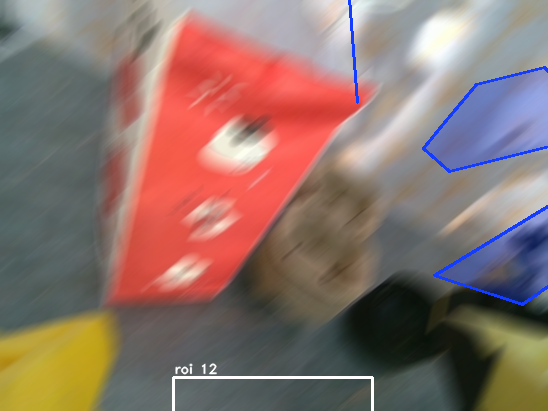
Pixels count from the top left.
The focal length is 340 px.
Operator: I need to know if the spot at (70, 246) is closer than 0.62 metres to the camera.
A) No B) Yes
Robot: B)
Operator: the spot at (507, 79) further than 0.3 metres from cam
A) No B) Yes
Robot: B)
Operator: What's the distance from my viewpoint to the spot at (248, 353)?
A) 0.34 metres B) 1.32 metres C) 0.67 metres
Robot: A)
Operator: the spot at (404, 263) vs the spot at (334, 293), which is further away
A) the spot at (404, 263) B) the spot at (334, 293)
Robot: A)
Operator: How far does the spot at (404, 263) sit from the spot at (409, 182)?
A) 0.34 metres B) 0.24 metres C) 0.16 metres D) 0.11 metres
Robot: C)
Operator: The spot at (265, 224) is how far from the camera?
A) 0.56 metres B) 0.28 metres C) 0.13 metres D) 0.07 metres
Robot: B)
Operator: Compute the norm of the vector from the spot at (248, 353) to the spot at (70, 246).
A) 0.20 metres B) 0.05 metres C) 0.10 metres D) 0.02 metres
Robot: A)
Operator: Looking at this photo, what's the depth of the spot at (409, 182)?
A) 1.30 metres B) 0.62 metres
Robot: B)
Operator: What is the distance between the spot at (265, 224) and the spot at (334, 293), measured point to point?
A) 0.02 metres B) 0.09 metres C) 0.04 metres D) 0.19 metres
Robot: B)
